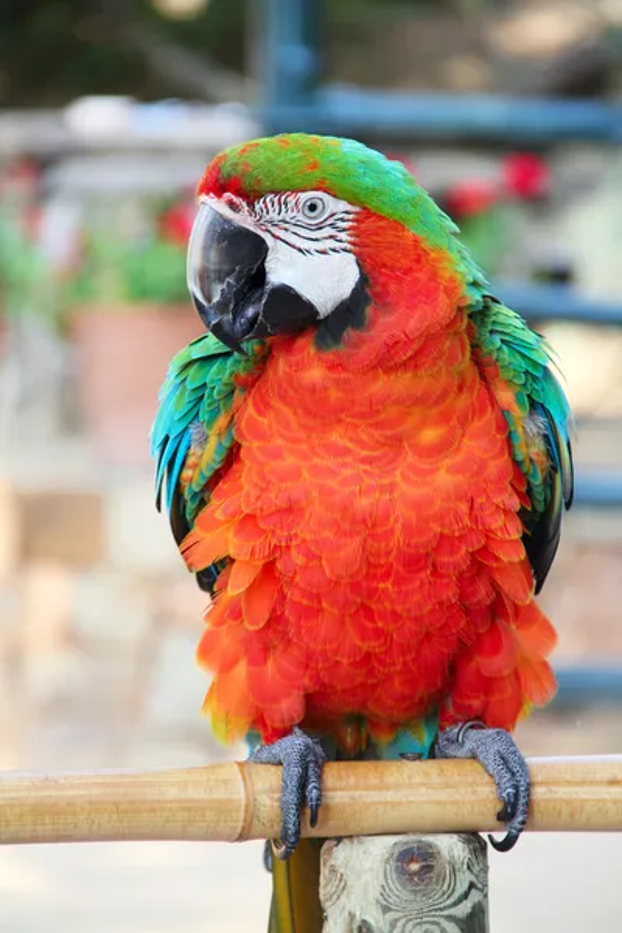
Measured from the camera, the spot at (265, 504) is 917 millimetres away.
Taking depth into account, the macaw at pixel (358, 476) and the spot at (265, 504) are 46 millimetres apart.
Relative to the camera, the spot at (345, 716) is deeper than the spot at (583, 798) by 154 millimetres.
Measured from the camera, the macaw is 902 millimetres away.
